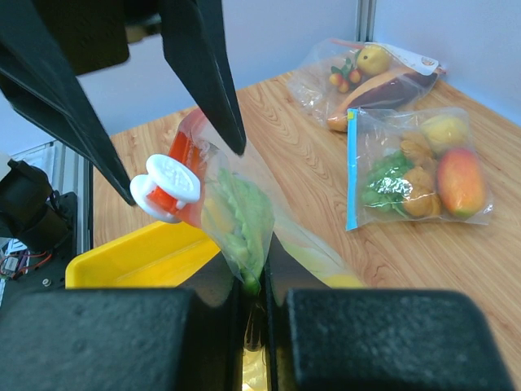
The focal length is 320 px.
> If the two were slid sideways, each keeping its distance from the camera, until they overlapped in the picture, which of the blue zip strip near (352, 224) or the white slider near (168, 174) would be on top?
the white slider
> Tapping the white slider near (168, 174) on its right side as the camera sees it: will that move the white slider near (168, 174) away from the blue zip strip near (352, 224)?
yes
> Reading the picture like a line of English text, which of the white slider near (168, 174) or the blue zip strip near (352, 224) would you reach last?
the blue zip strip
